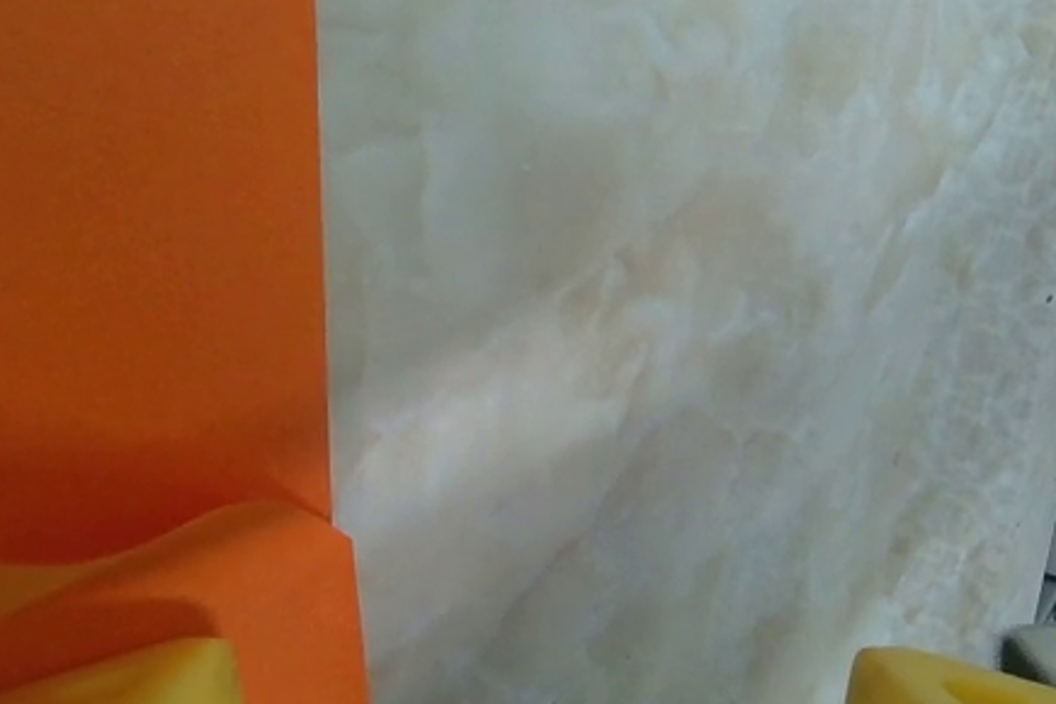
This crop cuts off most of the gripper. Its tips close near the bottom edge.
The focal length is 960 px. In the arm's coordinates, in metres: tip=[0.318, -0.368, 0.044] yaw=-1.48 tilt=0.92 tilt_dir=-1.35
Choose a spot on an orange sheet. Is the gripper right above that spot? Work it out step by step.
Orange sheet: pixel (52, 258)
Going straight down, the gripper lands at: (351, 587)
Error right in the image ≈ -0.026 m
Error up in the image ≈ 0.045 m
Image right, in the arm's axes = (cos(yaw), sin(yaw)) = (cos(-1.48), sin(-1.48)) = (0.091, -0.996)
Image up, in the arm's axes = (-sin(yaw), cos(yaw)) = (0.996, 0.091)
Move = error right · image right + error up · image up = -0.026 · (0.091, -0.996) + 0.045 · (0.996, 0.091) = (0.042, 0.030) m
Target = tip + move = (0.318, -0.368) + (0.042, 0.030) = (0.360, -0.338) m
Distance to move = √(0.042² + 0.030²) = 0.052 m
Lined up (within 0.02 m)? 0.052 ≥ 0.02, so no
